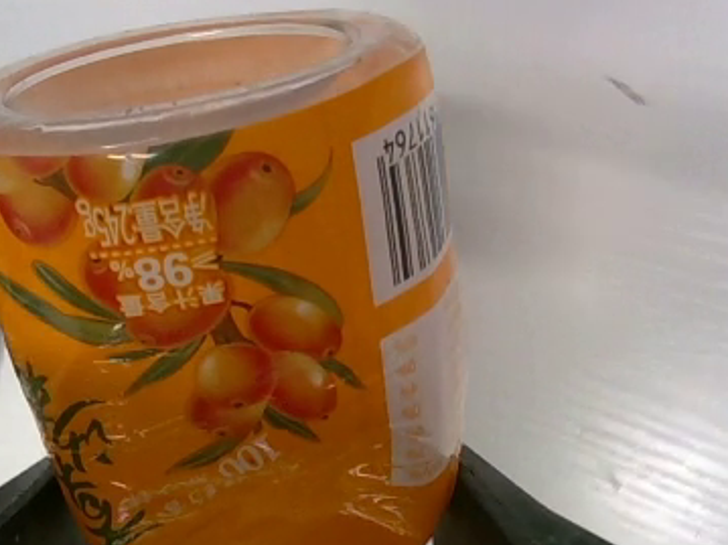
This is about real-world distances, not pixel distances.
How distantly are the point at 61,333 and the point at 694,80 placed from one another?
16.8cm

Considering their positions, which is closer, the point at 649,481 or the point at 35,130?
the point at 35,130

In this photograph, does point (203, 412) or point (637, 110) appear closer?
point (203, 412)

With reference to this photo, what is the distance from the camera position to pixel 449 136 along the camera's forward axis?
9.12 inches

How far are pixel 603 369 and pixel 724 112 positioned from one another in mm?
72

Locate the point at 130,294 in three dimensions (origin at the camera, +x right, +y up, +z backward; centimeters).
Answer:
(-2.5, -0.2, -8.6)

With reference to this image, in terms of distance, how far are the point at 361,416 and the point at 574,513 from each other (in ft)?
0.536

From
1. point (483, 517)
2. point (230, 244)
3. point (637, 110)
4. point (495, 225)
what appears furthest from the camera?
point (495, 225)

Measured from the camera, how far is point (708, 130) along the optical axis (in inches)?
8.02

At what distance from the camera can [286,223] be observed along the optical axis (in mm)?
86

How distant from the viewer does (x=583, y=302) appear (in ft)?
0.742

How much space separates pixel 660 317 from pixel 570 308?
0.023 m

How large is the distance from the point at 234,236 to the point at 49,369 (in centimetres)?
3.0

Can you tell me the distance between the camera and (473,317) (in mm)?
241

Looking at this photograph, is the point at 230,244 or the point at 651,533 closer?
the point at 230,244

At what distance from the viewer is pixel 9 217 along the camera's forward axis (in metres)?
0.084

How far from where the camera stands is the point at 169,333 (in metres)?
0.088

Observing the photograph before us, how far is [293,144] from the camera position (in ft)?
0.275

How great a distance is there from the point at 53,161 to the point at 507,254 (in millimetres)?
168

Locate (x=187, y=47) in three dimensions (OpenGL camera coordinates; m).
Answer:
(-0.027, 0.034, -0.123)

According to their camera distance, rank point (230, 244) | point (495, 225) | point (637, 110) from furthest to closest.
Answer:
point (495, 225), point (637, 110), point (230, 244)

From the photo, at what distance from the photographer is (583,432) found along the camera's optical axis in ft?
0.769

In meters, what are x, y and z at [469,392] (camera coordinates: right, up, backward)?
(0.032, -0.037, -0.246)
